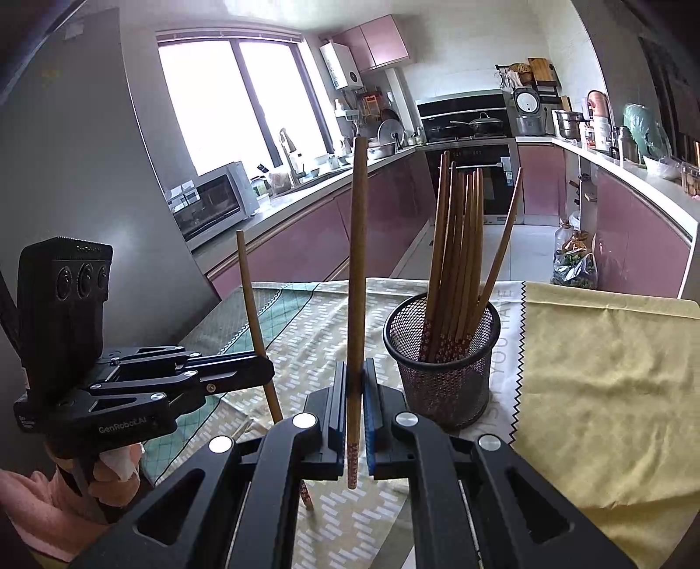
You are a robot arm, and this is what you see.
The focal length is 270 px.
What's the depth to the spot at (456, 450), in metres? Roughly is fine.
0.07 m

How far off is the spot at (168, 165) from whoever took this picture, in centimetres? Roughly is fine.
96 cm

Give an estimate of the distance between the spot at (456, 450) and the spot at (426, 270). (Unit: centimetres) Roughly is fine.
186 cm

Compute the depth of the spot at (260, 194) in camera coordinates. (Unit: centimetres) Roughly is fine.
148 cm

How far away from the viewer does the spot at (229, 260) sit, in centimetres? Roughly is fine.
77 cm

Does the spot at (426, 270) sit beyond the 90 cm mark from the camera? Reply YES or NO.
YES

